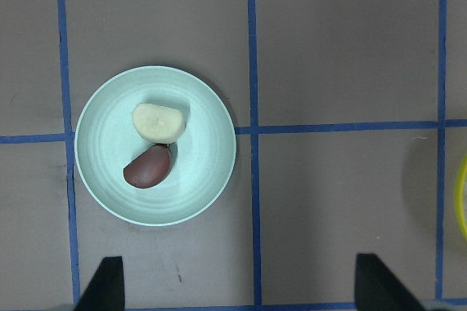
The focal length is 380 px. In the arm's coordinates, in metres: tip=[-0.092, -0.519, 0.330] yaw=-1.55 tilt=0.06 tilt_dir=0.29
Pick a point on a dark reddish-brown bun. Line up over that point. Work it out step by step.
Dark reddish-brown bun: at (147, 166)
Where the gripper would land: (221, 160)
Offset right in the picture ≈ -0.089 m
Offset up in the picture ≈ -0.003 m
Picture right, in the arm's axes = (cos(yaw), sin(yaw)) = (cos(-1.55), sin(-1.55)) = (0.021, -1.000)
Picture up, in the arm's axes = (-sin(yaw), cos(yaw)) = (1.000, 0.021)
Move = offset right × picture right + offset up × picture up = -0.089 × (0.021, -1.000) + (-0.003) × (1.000, 0.021) = (-0.005, 0.089) m
New position = tip + move = (-0.092, -0.519) + (-0.005, 0.089) = (-0.097, -0.430) m
Distance to move = √((-0.005)² + 0.089²) = 0.089 m
Lined up before moving (within 0.02 m)? 0.089 ≥ 0.02, so no
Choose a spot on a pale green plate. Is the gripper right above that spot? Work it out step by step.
Pale green plate: at (210, 152)
Where the gripper would land: (221, 160)
Offset right in the picture ≈ -0.014 m
Offset up in the picture ≈ 0.009 m
Picture right, in the arm's axes = (cos(yaw), sin(yaw)) = (cos(-1.55), sin(-1.55)) = (0.021, -1.000)
Picture up, in the arm's axes = (-sin(yaw), cos(yaw)) = (1.000, 0.021)
Move = offset right × picture right + offset up × picture up = -0.014 × (0.021, -1.000) + 0.009 × (1.000, 0.021) = (0.009, 0.014) m
New position = tip + move = (-0.092, -0.519) + (0.009, 0.014) = (-0.083, -0.505) m
Distance to move = √(0.009² + 0.014²) = 0.017 m
Lined up (within 0.02 m)? 0.017 < 0.02, so yes
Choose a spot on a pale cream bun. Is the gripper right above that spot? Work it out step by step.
Pale cream bun: at (159, 122)
Where the gripper would land: (221, 160)
Offset right in the picture ≈ -0.074 m
Offset up in the picture ≈ 0.051 m
Picture right, in the arm's axes = (cos(yaw), sin(yaw)) = (cos(-1.55), sin(-1.55)) = (0.021, -1.000)
Picture up, in the arm's axes = (-sin(yaw), cos(yaw)) = (1.000, 0.021)
Move = offset right × picture right + offset up × picture up = -0.074 × (0.021, -1.000) + 0.051 × (1.000, 0.021) = (0.049, 0.075) m
New position = tip + move = (-0.092, -0.519) + (0.049, 0.075) = (-0.043, -0.444) m
Distance to move = √(0.049² + 0.075²) = 0.090 m
Lined up (within 0.02 m)? 0.090 ≥ 0.02, so no
